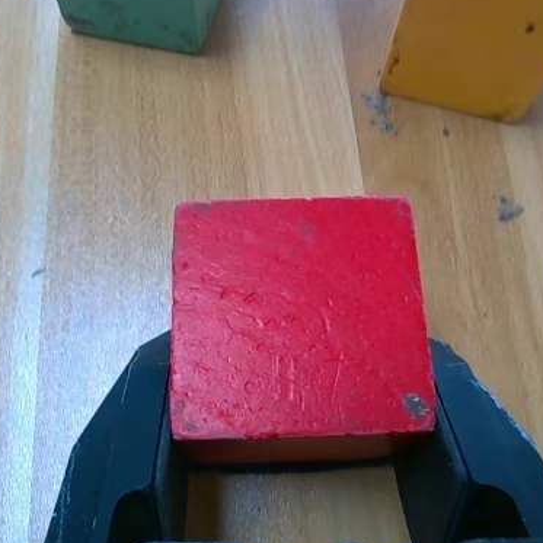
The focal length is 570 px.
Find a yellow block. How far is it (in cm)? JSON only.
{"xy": [478, 42], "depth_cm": 13.8}
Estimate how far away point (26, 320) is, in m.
0.14
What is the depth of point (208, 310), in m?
0.10
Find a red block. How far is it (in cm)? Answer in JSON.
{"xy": [300, 363], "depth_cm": 9.3}
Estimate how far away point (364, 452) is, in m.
0.10
